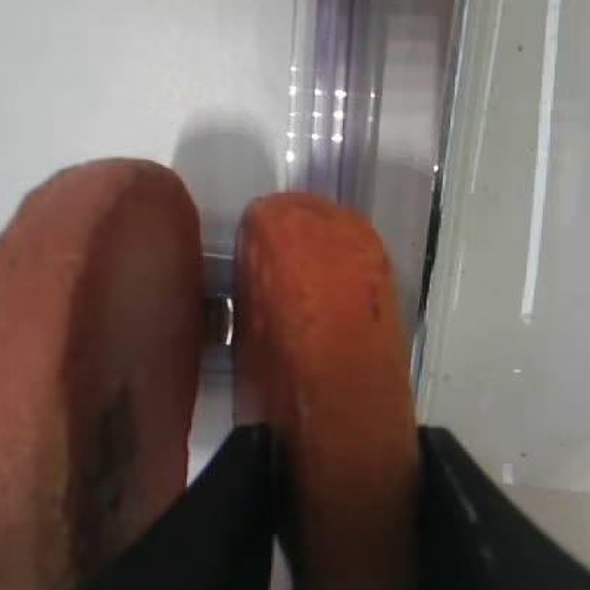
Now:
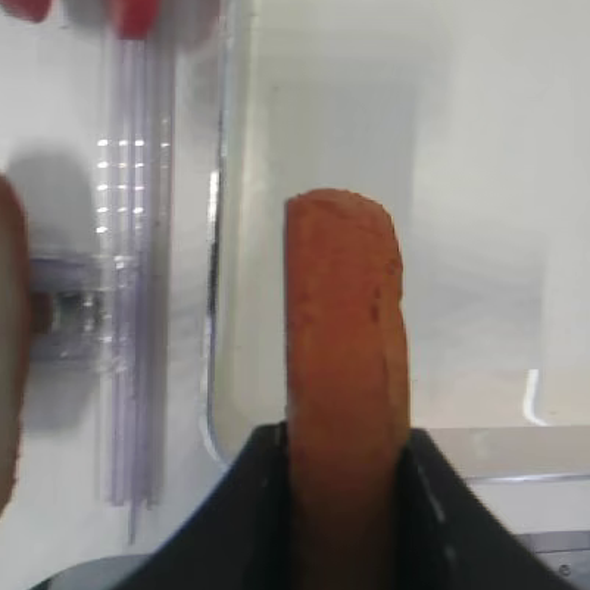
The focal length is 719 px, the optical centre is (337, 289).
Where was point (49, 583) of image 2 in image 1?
out of view
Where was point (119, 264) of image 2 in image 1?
hidden
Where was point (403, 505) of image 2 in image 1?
on the gripper
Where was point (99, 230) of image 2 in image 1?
hidden
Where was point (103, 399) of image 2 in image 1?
hidden
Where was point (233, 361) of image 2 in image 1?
[437, 389]
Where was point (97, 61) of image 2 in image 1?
[289, 6]
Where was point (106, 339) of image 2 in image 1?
hidden
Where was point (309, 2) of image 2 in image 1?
out of view
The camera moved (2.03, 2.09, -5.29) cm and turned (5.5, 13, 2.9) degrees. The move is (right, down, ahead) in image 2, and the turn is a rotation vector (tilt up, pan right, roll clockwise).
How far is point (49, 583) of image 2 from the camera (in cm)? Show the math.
Match in image 1: out of view, so can't triangulate
Depth ≈ 25.2 cm
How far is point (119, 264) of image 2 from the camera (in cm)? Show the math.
Match in image 1: hidden, so can't triangulate
Depth ≈ 23.1 cm
